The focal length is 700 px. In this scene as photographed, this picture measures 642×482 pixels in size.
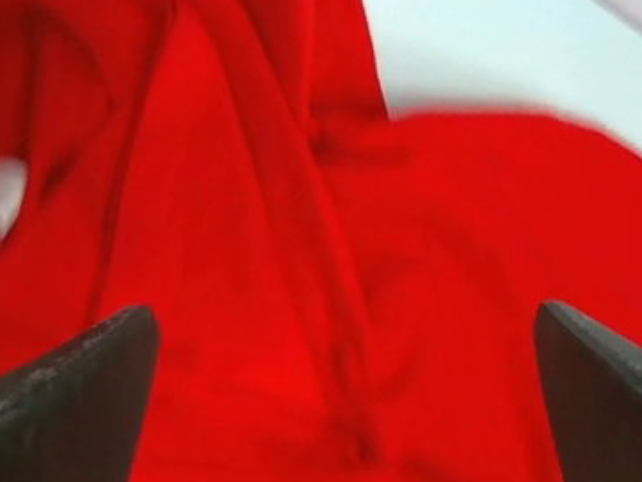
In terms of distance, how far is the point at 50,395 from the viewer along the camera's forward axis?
9.9 centimetres

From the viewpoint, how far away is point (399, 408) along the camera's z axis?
13.57 inches

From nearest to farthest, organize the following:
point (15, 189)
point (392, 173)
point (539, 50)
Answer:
1. point (15, 189)
2. point (392, 173)
3. point (539, 50)

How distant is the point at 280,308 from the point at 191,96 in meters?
0.102

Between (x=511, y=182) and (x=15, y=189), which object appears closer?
(x=15, y=189)

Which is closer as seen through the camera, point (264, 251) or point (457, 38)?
point (264, 251)

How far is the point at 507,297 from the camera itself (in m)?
0.376

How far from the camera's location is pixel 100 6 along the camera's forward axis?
293 millimetres

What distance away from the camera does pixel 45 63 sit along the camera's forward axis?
0.285m

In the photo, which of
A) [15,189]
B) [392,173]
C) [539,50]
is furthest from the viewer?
[539,50]

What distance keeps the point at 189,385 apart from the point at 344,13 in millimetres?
194

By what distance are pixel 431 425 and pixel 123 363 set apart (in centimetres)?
25.2

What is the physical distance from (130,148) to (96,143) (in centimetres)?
1.4

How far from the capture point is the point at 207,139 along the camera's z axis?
1.003ft

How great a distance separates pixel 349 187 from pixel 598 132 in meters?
0.180

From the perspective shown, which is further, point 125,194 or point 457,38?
point 457,38

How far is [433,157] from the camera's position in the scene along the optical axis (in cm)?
35.3

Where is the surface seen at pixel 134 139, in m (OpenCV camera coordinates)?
(-0.078, -0.043, 0.295)

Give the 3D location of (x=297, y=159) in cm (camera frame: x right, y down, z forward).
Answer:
(-1.0, -3.7, 31.4)

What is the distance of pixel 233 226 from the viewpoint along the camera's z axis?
1.019 ft

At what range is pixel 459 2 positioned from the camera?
0.382 m

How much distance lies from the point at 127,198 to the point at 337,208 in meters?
0.097

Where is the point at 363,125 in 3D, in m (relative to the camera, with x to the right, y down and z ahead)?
(0.021, -0.056, 0.335)
